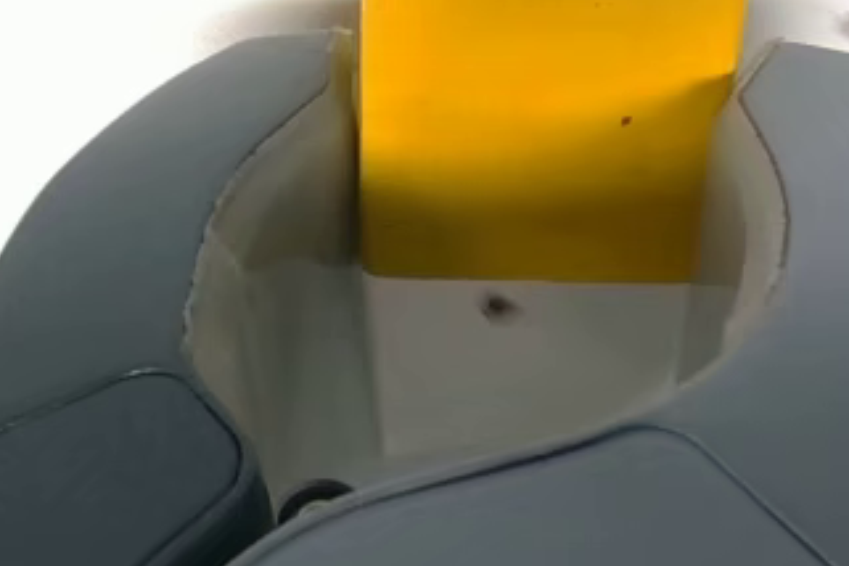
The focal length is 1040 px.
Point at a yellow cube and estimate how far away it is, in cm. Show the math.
Location: (554, 19)
Endpoints: (361, 72), (729, 85)
Apparent size = √((729 − 361)² + (85 − 72)²) = 368 px
Actual size ≈ 3.8 cm
Depth = focal length × actual size ÷ apparent size = 1040 × 3.8 ÷ 368 = 10.7 cm
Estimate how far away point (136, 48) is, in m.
0.167
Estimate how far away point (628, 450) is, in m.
0.065
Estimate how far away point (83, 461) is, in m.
0.072
